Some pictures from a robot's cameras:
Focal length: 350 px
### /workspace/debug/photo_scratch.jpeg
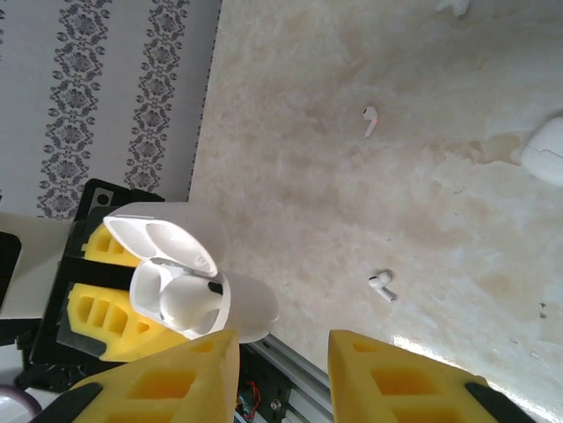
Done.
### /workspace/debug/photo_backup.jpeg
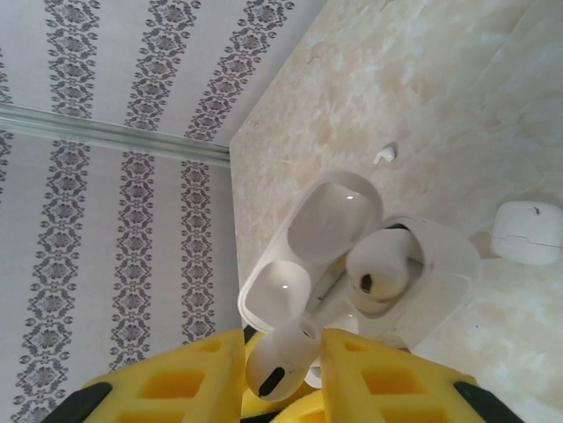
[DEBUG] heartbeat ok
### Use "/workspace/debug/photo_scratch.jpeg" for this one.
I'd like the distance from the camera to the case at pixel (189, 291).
10 centimetres, roughly.

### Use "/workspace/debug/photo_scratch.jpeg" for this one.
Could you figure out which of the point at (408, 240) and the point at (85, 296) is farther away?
the point at (408, 240)

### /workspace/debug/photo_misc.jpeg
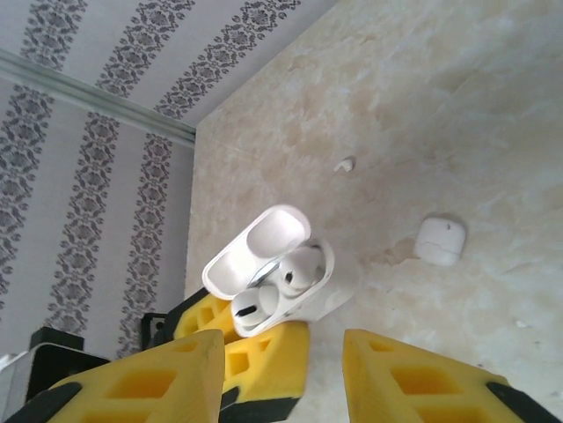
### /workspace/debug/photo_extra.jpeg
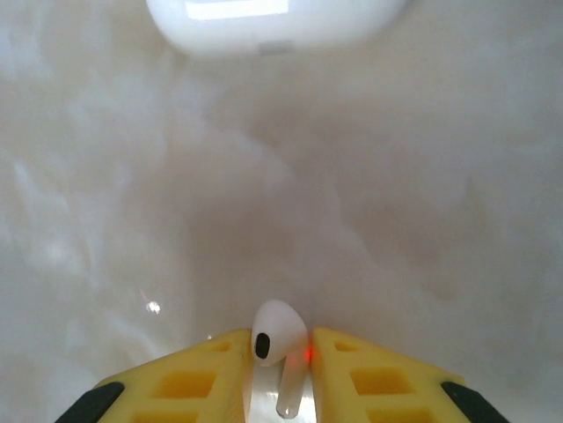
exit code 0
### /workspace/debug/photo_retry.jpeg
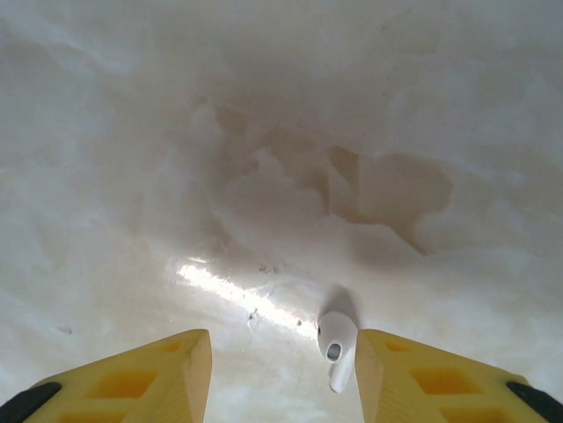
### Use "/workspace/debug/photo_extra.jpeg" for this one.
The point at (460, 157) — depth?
Somewhere near 8 centimetres.

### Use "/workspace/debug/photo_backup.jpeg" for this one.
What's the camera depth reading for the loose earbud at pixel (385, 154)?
Its depth is about 39 centimetres.

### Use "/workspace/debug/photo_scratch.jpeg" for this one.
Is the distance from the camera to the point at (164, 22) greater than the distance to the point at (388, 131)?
Yes

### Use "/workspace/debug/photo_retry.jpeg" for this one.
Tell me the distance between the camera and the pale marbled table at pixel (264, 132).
Around 11 centimetres.

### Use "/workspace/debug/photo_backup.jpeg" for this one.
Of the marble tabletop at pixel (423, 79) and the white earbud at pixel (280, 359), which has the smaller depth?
The white earbud is nearer the lens.

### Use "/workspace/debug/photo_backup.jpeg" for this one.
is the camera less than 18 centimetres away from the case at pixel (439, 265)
Yes

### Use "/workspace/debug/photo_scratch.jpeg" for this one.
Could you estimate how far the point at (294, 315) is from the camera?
The camera is 45 centimetres from the point at (294, 315).

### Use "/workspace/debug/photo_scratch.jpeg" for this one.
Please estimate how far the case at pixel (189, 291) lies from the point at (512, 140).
They're about 30 centimetres apart.

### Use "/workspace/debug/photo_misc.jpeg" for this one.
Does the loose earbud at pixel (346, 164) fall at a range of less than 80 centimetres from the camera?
Yes

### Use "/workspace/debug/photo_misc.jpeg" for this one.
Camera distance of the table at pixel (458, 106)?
It's about 37 centimetres away.

